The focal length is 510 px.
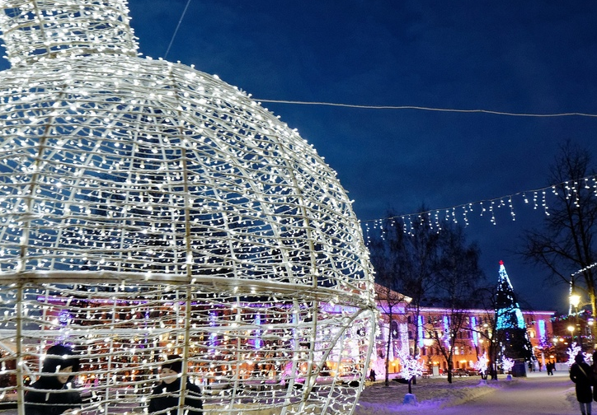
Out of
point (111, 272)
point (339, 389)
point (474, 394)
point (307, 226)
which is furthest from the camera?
point (474, 394)

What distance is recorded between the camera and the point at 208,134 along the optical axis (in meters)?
2.86

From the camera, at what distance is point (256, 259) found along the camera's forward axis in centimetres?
396

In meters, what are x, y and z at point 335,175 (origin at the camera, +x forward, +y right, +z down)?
(3.52, 0.26, -0.21)

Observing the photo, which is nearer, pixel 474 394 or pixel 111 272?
pixel 111 272

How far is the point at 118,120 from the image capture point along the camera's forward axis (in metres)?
2.98

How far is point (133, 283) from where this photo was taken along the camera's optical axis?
2367 millimetres

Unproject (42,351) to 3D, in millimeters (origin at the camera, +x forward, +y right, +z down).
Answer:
(3165, -1466, 851)

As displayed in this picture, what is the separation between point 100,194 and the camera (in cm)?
440

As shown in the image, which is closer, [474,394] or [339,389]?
[339,389]

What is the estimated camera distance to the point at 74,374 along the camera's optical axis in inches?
81.9

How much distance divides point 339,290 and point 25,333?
1.51m

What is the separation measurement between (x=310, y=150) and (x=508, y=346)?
38.2 meters

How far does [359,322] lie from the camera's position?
10.9 ft

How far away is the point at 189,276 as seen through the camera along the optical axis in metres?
2.33

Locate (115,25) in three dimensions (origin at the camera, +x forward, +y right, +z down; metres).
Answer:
(4.01, -1.28, -1.29)

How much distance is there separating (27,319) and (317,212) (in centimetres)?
160

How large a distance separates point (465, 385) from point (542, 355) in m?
48.8

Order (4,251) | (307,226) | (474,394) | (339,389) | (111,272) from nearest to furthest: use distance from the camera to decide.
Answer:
(111,272), (307,226), (339,389), (4,251), (474,394)

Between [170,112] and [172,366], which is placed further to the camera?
[172,366]

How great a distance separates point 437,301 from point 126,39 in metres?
28.2

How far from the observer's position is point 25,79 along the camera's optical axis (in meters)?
3.07

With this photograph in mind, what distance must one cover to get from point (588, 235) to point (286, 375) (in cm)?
2164
